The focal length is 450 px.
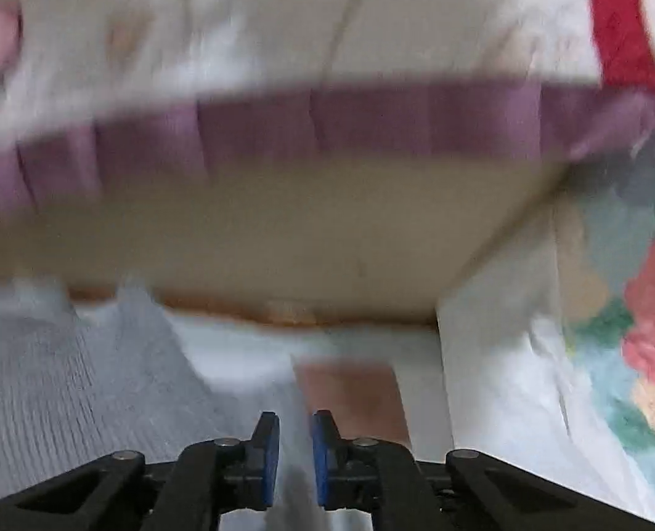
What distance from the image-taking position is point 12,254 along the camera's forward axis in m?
0.28

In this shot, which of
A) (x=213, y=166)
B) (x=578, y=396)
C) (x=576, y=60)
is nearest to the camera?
(x=576, y=60)

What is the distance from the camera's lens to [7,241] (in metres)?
0.27

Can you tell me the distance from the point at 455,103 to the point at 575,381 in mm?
219

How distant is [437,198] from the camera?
0.942 feet

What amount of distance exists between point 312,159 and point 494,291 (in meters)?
0.17

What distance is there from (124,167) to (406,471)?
23.1cm

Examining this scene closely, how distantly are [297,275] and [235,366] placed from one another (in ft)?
0.25

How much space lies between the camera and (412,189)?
281 mm

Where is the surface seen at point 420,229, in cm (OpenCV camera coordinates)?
(6.2, -2.5, 30.3)

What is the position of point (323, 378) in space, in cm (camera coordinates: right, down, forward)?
(-0.2, 7.3, 29.1)

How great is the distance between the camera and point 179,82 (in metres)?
0.22

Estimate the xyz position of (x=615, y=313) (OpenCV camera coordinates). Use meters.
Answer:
(0.220, 0.030, 0.301)

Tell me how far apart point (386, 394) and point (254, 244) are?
0.13m

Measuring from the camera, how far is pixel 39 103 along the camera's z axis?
22.1 centimetres

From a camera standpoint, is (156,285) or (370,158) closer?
(370,158)

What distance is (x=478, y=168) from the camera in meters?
0.27

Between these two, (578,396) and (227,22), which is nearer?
(227,22)

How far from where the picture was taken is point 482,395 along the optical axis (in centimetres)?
29.1

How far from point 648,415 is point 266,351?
30.1 centimetres

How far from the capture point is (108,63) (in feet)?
0.70

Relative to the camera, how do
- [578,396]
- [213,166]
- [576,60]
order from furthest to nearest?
[578,396]
[213,166]
[576,60]

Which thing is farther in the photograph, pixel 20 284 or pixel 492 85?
pixel 20 284
